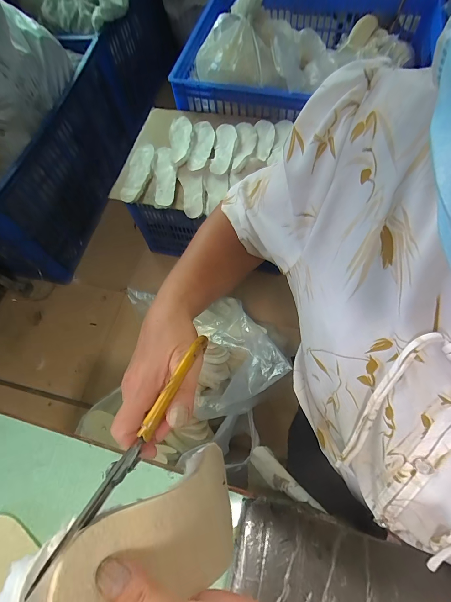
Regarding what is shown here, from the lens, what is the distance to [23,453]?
1.532ft

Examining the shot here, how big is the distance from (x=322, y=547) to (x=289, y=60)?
1332mm

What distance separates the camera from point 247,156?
1.026m

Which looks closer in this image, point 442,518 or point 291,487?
point 442,518

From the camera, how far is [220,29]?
1.066 metres

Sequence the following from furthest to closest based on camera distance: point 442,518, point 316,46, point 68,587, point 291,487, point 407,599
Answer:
1. point 316,46
2. point 291,487
3. point 407,599
4. point 442,518
5. point 68,587

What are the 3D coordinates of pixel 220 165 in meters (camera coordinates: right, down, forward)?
(-0.017, -0.493, 1.090)

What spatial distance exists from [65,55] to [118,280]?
980mm

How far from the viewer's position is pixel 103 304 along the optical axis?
53.41 inches

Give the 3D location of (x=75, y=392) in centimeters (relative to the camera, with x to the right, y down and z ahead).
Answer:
(-64.8, 39.4, 129.5)

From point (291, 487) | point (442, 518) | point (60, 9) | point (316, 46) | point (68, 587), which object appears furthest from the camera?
point (60, 9)

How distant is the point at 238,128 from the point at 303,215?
1.075m

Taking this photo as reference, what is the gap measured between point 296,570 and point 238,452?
0.728m

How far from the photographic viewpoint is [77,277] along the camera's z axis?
4.655ft

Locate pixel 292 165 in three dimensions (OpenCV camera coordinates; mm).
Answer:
(57, -116, 256)

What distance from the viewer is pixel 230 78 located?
109.8 centimetres

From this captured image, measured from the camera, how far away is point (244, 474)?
923 mm

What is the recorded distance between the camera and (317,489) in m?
0.485

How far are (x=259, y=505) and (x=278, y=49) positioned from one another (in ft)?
4.215

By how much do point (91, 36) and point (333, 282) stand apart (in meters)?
1.699

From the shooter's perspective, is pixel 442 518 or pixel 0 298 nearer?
pixel 442 518

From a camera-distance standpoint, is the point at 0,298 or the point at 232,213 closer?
the point at 232,213

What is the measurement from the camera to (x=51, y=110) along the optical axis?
1.163 m
